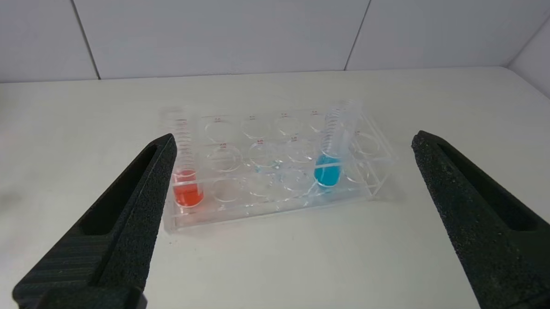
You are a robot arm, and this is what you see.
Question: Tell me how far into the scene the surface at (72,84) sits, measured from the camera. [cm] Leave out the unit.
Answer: 41.8

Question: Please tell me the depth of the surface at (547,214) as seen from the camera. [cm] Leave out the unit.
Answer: 39.8

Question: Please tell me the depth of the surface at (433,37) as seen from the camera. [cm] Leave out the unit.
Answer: 53.4

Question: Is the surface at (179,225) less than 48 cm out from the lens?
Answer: Yes

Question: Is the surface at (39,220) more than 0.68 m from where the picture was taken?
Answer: No

